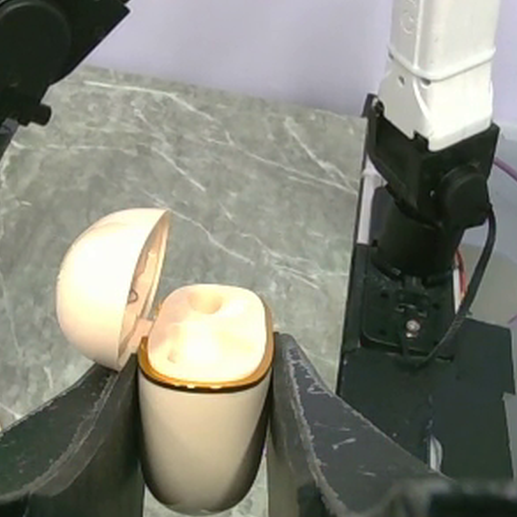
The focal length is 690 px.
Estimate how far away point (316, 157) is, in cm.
68.9
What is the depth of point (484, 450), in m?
0.444
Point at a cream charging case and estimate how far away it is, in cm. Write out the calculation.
Position in the image: (202, 344)
Endpoints: (107, 215), (253, 478)
Span in pixels = sqrt((253 - 107)^2 + (478 - 215)^2) = 301 px
Actual span: about 5.1 cm
Depth = focal length * actual span / span in pixels = 690 * 5.1 / 301 = 11.7 cm
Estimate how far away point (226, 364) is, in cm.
11.1
